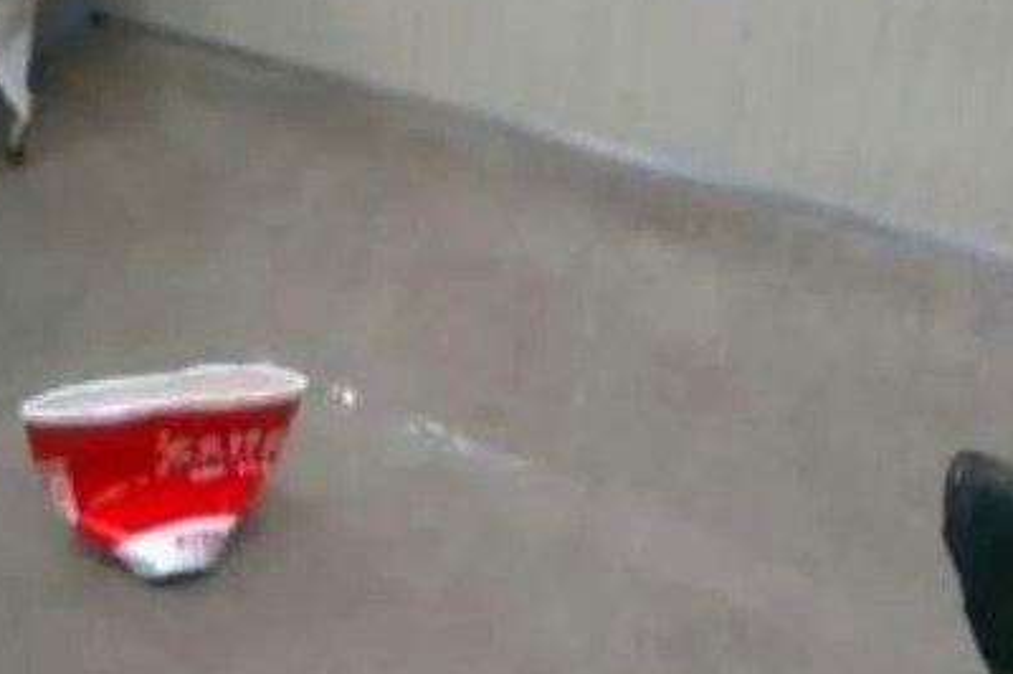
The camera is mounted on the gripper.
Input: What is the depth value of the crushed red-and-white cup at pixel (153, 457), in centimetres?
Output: 70.8 centimetres
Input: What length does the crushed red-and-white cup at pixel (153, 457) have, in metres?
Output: 0.132 metres
